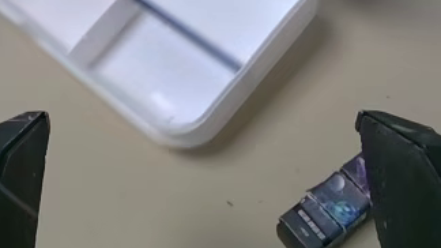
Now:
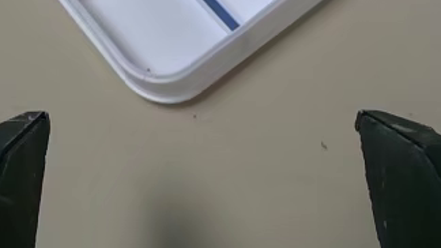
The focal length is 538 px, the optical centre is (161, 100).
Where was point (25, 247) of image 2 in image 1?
on the gripper
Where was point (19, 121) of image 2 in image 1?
on the gripper
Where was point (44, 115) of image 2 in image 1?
on the gripper
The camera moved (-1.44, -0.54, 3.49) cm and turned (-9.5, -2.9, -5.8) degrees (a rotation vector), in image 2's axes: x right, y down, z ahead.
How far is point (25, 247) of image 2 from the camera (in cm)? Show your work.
Same point in image 1: it moves with the camera, so can't triangulate
Depth by eye ≈ 10.1 cm
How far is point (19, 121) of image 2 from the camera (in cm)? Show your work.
Same point in image 1: it moves with the camera, so can't triangulate
Depth by eye ≈ 11.1 cm
